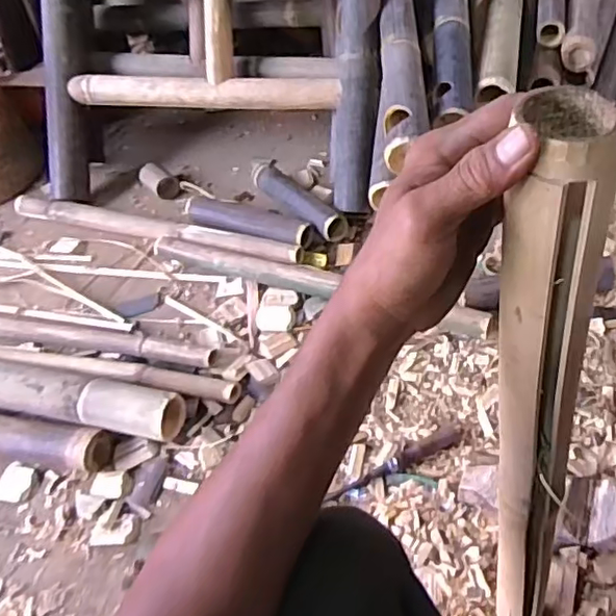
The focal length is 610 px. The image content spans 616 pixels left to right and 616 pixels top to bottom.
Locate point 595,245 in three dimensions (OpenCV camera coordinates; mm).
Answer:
(151, -33, 297)

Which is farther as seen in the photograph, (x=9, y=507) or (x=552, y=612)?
(x=9, y=507)

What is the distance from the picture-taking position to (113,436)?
0.96m

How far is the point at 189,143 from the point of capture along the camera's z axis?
1.47m

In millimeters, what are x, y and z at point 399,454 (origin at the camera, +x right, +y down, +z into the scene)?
(135, 204, 861)

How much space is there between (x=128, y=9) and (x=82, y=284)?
0.62 metres

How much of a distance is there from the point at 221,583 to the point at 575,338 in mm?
236

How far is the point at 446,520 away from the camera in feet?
2.60

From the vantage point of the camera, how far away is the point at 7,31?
1885 millimetres

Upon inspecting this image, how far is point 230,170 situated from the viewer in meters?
1.36

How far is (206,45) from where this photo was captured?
119.4cm

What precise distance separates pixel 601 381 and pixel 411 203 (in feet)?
2.34

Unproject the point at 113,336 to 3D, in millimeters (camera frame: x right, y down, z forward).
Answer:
(-317, 45, 1121)

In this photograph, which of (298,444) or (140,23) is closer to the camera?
(298,444)

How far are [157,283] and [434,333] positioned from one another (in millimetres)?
531

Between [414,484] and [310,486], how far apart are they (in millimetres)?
528

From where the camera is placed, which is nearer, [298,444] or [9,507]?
[298,444]

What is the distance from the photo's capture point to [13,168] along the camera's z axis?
1.43 m

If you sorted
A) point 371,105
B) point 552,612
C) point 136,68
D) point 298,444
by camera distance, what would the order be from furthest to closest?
1. point 136,68
2. point 371,105
3. point 552,612
4. point 298,444

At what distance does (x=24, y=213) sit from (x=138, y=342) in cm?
48.1

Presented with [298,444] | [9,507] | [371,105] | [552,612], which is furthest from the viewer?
[371,105]

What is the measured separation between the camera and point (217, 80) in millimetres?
1205

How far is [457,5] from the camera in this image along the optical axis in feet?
3.52
